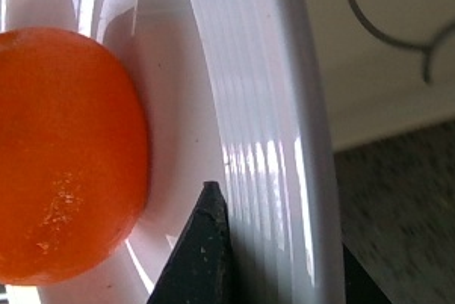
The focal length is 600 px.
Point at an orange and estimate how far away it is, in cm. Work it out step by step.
Location: (32, 111)
Endpoints: (14, 30), (63, 278)
Size in the image = √((63 - 14)² + (278 - 30)²) = 253 px
Actual size ≈ 6.6 cm
Distance = focal length × actual size / size in the image = 600 × 6.6 / 253 = 15.7 cm
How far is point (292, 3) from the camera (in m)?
0.060
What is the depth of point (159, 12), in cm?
15.2
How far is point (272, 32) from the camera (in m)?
0.062
